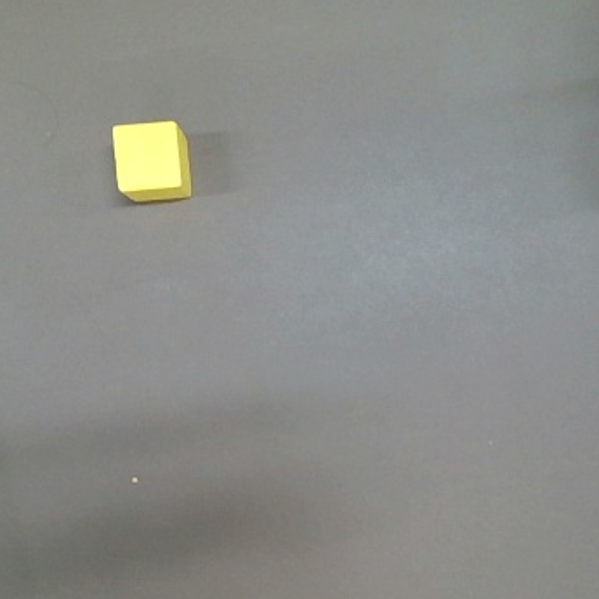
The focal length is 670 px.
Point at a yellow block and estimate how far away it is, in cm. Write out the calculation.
Pixel: (151, 150)
Endpoints: (114, 164), (187, 158)
Apparent span = sqrt((187 - 114)^2 + (164 - 158)^2) = 73 px
Actual span: about 5.5 cm
Distance = focal length * actual span / apparent span = 670 * 5.5 / 73 = 50.5 cm
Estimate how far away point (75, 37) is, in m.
0.550
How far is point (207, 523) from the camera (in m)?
0.597
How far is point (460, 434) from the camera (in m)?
0.584
